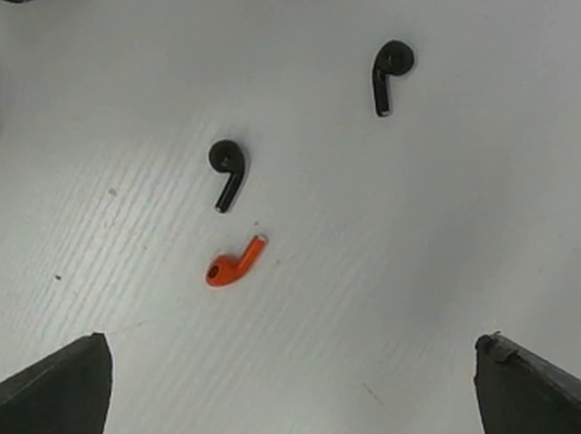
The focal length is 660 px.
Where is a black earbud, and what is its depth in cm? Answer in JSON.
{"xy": [394, 61], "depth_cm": 28.6}
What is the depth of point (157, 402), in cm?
31.7
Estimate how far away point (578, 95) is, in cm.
28.9
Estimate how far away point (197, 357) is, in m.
0.314
